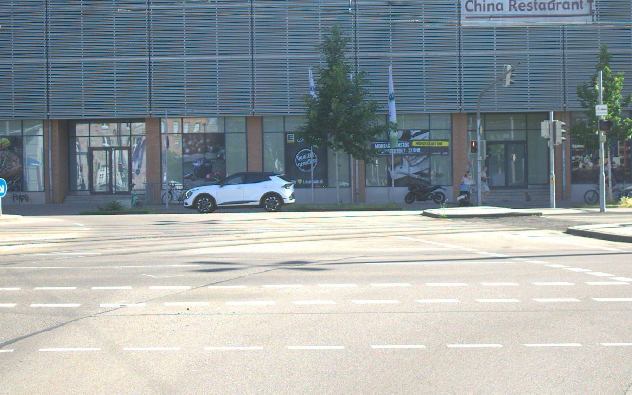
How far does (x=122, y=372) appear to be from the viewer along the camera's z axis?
9041 mm

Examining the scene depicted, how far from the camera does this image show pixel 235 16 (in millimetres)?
62534

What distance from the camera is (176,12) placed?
205 ft

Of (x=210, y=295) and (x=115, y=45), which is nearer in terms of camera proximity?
(x=210, y=295)

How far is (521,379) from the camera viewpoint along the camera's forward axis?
29.4ft

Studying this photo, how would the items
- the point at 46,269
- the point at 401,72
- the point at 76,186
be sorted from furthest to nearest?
1. the point at 76,186
2. the point at 401,72
3. the point at 46,269

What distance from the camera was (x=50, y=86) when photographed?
6316 centimetres

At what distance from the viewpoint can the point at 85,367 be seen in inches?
365

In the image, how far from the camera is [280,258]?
19436mm

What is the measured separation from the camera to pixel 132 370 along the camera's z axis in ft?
30.2

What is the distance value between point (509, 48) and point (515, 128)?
15.8ft

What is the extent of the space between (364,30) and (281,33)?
4278 mm

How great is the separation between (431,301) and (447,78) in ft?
163

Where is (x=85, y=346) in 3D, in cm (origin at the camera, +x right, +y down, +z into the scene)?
(-198, 128, 1039)

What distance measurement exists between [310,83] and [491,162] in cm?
1222

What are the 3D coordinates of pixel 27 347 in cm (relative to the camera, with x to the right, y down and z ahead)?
(-247, 127, 1032)

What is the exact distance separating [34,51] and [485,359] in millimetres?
56164

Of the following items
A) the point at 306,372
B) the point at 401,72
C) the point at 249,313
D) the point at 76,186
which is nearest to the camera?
the point at 306,372

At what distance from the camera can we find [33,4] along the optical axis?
207 ft

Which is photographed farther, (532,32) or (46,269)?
(532,32)

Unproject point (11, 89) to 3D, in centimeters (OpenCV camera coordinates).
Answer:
(-1598, -561, 6299)

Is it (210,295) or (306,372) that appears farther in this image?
(210,295)

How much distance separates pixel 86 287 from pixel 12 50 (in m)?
50.9
